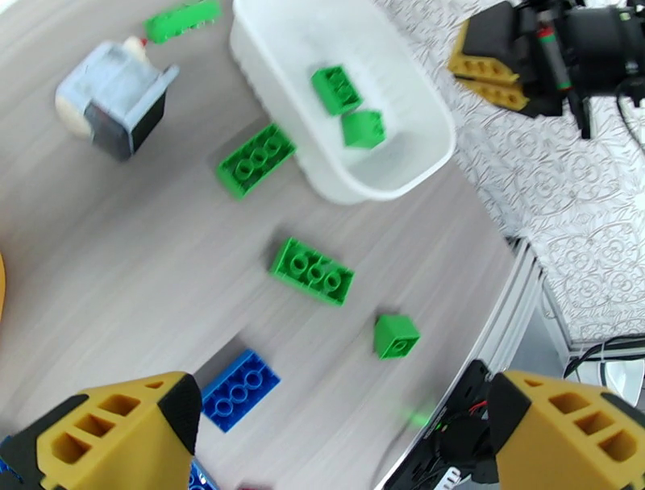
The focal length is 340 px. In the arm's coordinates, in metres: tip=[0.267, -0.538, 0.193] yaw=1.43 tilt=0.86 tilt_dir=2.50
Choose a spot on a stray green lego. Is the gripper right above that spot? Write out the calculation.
Stray green lego: pixel (303, 267)
Where the gripper would land: (222, 348)
Gap right in the picture ≈ 0.056 m
Gap up in the picture ≈ 0.066 m
Picture right, in the arm's axes = (cos(yaw), sin(yaw)) = (cos(1.43), sin(1.43)) = (0.140, 0.990)
Picture up, in the arm's axes = (-sin(yaw), cos(yaw)) = (-0.990, 0.140)
Move = gap right * picture right + gap up * picture up = 0.056 * (0.140, 0.990) + 0.066 * (-0.990, 0.140) = (-0.058, 0.065) m
Target = tip + move = (0.267, -0.538) + (-0.058, 0.065) = (0.209, -0.473) m
Length of the move = sqrt((-0.058)^2 + 0.065^2) = 0.087 m
Lined up (within 0.02 m)? 0.087 >= 0.02, so no
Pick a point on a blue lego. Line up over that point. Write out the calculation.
Blue lego: pixel (245, 384)
Where the gripper would land: (222, 348)
Gap right in the picture ≈ 0.012 m
Gap up in the picture ≈ -0.023 m
Picture right, in the arm's axes = (cos(yaw), sin(yaw)) = (cos(1.43), sin(1.43)) = (0.140, 0.990)
Picture up, in the arm's axes = (-sin(yaw), cos(yaw)) = (-0.990, 0.140)
Move = gap right * picture right + gap up * picture up = 0.012 * (0.140, 0.990) + (-0.023) * (-0.990, 0.140) = (0.024, 0.009) m
Target = tip + move = (0.267, -0.538) + (0.024, 0.009) = (0.291, -0.529) m
Length of the move = sqrt(0.024^2 + 0.009^2) = 0.026 m
Lined up to begin with (within 0.02 m)? 0.026 >= 0.02, so no
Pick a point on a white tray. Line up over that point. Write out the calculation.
White tray: pixel (283, 39)
Where the gripper would land: (222, 348)
Gap right in the picture ≈ 0.026 m
Gap up in the picture ≈ 0.306 m
Picture right, in the arm's axes = (cos(yaw), sin(yaw)) = (cos(1.43), sin(1.43)) = (0.140, 0.990)
Picture up, in the arm's axes = (-sin(yaw), cos(yaw)) = (-0.990, 0.140)
Move = gap right * picture right + gap up * picture up = 0.026 * (0.140, 0.990) + 0.306 * (-0.990, 0.140) = (-0.299, 0.069) m
Target = tip + move = (0.267, -0.538) + (-0.299, 0.069) = (-0.032, -0.469) m
Length of the move = sqrt((-0.299)^2 + 0.069^2) = 0.307 m
Lined up to begin with (within 0.02 m)? 0.307 >= 0.02, so no
